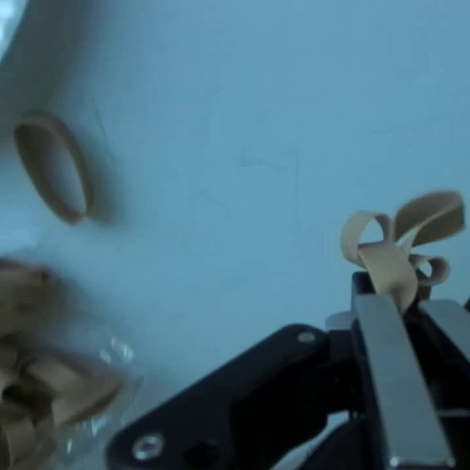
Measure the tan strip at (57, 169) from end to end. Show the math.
Actual span ≈ 5.4 cm
Edge pixels: (29, 113), (82, 218)
Span in the image = √((82 - 29)² + (218 - 113)²) = 118 px
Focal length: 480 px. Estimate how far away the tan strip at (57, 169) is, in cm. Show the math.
Depth = focal length · actual span / span in the image = 480 · 5.4 / 118 = 22.0 cm
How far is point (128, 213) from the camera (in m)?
0.247
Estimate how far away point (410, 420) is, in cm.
8.2
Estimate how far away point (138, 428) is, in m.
0.085
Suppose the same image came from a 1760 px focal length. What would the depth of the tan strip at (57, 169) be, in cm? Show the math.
Depth = focal length · actual span / span in the image = 1760 · 5.4 / 118 = 80.5 cm
